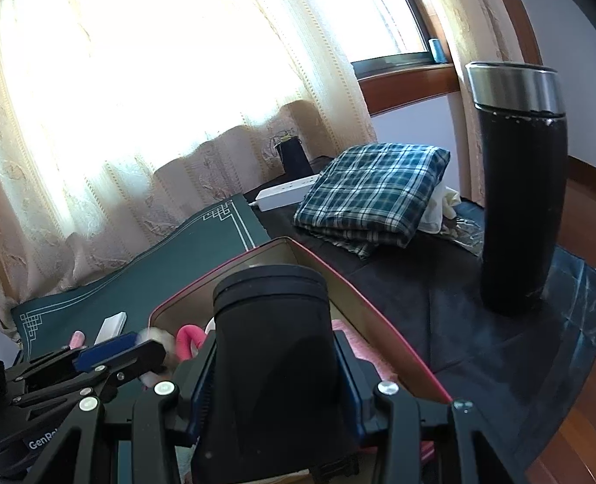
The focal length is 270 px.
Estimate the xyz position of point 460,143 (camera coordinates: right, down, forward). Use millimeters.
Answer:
(652, -409, 875)

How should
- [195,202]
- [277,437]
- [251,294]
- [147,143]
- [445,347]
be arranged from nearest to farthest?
1. [277,437]
2. [251,294]
3. [445,347]
4. [147,143]
5. [195,202]

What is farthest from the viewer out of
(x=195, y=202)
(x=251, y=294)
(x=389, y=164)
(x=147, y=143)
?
(x=195, y=202)

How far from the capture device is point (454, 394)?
0.467 ft

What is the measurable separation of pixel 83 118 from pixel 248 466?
2.112ft

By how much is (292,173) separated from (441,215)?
34.4cm

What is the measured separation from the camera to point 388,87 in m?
0.703

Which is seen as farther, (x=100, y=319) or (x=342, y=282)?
(x=100, y=319)

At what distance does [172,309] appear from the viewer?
261mm

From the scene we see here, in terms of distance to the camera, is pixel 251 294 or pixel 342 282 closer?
pixel 251 294

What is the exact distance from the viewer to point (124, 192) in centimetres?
49.2

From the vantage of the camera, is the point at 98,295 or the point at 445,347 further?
the point at 98,295

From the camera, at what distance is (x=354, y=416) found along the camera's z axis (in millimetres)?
67

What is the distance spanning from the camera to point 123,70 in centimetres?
39.1

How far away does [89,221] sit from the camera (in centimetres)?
46.7

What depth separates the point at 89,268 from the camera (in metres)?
0.509

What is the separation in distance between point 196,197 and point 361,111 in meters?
0.428

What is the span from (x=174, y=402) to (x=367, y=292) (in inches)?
8.64

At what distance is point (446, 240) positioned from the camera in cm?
27.3

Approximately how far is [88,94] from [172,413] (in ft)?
2.068

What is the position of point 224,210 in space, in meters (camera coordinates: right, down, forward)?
(-0.155, -0.070, 0.553)

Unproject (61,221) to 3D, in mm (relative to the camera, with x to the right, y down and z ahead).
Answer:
(-567, -70, 459)

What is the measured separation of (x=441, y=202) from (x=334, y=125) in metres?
0.357
